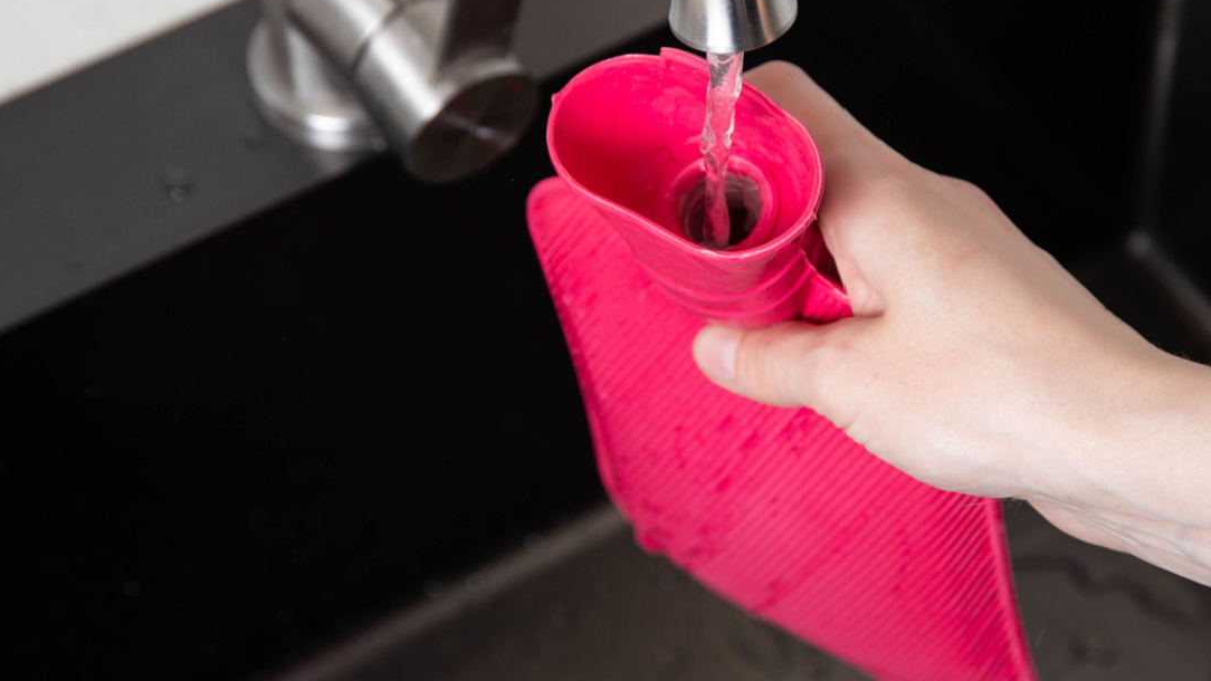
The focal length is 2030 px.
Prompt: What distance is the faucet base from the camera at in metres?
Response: 0.872

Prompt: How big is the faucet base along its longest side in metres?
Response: 0.068

